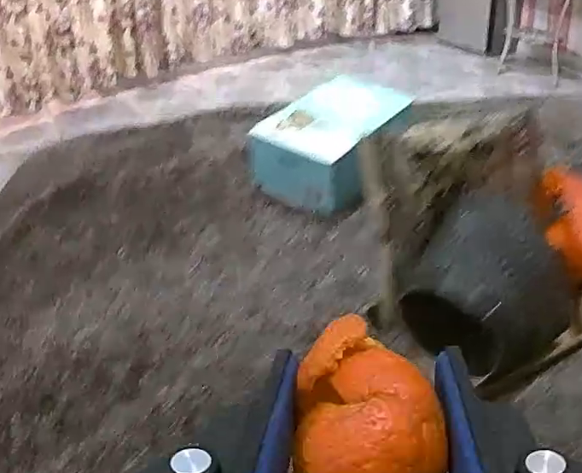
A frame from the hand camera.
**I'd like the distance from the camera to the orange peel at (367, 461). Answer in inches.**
about 3.4 inches

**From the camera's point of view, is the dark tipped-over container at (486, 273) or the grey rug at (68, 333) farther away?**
the grey rug

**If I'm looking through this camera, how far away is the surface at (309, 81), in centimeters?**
about 225.1 centimeters

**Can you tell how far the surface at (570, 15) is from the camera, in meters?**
about 2.196 meters

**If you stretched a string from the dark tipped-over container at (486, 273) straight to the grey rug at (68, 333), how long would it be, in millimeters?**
about 212 millimeters

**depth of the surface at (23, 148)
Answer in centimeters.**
about 181.9 centimeters

